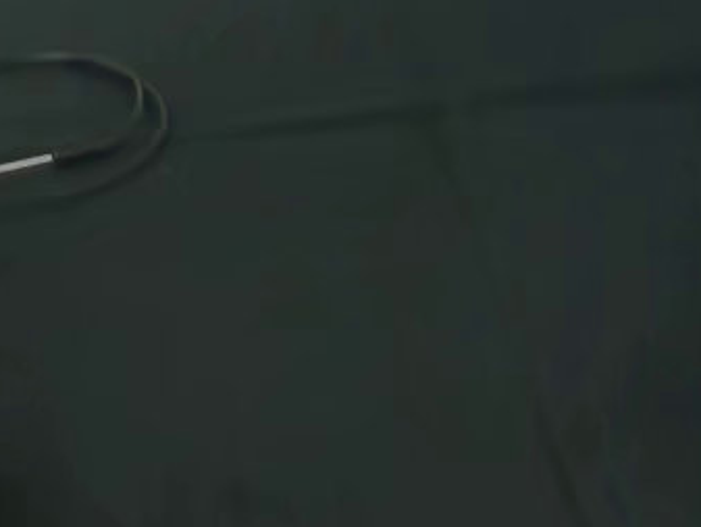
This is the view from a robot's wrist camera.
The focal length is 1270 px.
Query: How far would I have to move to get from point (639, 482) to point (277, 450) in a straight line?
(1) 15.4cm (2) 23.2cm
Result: (1) 15.4cm
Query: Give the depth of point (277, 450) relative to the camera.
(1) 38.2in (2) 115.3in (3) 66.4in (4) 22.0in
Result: (4) 22.0in
